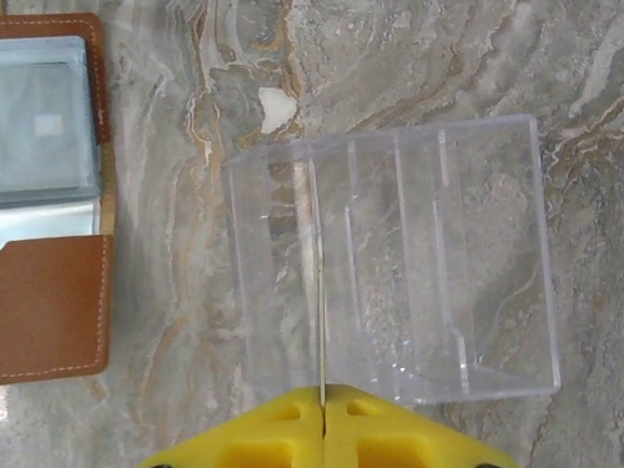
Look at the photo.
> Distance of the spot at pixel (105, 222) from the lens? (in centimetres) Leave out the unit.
21.1
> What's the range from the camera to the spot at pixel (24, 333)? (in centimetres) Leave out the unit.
18.9
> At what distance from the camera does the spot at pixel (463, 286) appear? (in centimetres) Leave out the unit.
23.9
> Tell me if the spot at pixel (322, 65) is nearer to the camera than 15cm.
no
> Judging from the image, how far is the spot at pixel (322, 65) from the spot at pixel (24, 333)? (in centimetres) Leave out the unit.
17.1
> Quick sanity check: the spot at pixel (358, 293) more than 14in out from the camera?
no
